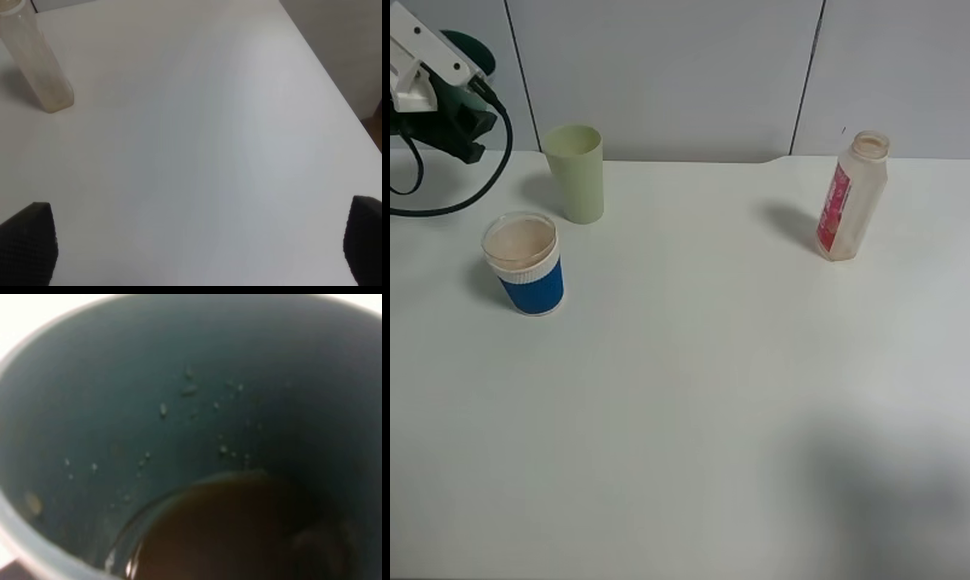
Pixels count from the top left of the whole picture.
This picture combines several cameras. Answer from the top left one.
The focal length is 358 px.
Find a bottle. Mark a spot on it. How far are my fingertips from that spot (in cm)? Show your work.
Where the fingertips would meet: at (203, 237), depth: about 12.0 cm
Bottle: at (39, 66), depth: about 43.4 cm
Forward = object depth - fingertip depth = 43.4 - 12.0 = 31.4 cm
Right of the fingertips: about -18.5 cm
Down from the fingertips: about -12.5 cm
Straight-line distance = sqrt(forward^2 + right^2 + down^2) = sqrt(31.4^2 + (-18.5)^2 + (-12.5)^2) = 38.5 cm
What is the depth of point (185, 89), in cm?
48.9
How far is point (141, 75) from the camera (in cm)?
51.5
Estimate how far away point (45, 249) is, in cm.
11.1
